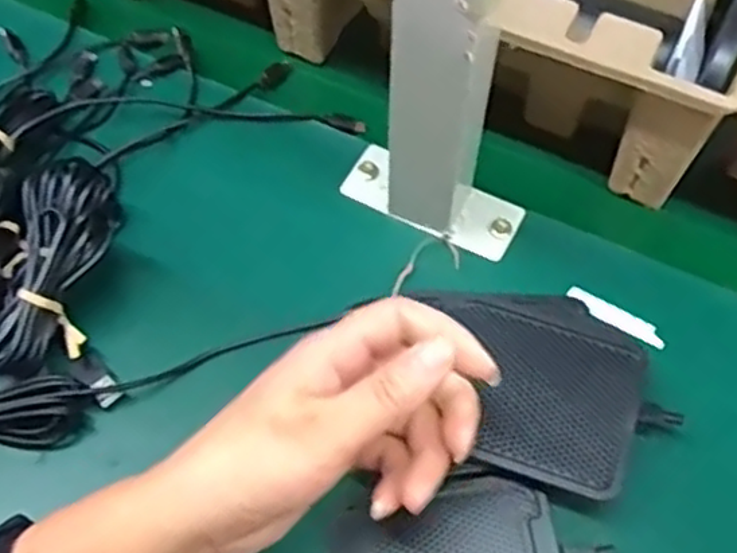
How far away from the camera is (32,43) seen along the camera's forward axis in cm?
52.4

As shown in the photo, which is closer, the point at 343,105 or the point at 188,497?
the point at 188,497

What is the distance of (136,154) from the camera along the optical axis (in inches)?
18.92

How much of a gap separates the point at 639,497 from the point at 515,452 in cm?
10.5

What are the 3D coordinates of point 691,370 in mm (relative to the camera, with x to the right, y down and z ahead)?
(171, 50, 437)

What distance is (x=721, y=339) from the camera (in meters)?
0.437

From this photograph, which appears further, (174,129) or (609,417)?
(174,129)

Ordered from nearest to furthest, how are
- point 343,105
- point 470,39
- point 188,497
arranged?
point 188,497 < point 470,39 < point 343,105

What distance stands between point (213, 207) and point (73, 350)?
0.114 metres

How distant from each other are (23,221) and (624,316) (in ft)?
1.020

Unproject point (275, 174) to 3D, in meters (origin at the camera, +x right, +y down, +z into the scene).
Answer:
(-0.054, -0.059, 0.484)

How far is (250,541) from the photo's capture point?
12.14 inches

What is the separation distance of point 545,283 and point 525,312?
0.153 feet

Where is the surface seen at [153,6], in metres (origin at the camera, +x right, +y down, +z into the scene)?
(-0.146, -0.185, 0.572)

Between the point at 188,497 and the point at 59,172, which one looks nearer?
the point at 188,497

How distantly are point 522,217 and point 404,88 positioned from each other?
13.5 cm

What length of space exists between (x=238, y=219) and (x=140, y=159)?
6.6 centimetres

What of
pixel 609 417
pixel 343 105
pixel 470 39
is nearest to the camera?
pixel 470 39

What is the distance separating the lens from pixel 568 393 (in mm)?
386

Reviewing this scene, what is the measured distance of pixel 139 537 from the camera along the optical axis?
0.961ft

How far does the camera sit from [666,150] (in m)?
0.433

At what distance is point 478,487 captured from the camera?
1.266 ft

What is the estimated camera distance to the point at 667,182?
1.485ft
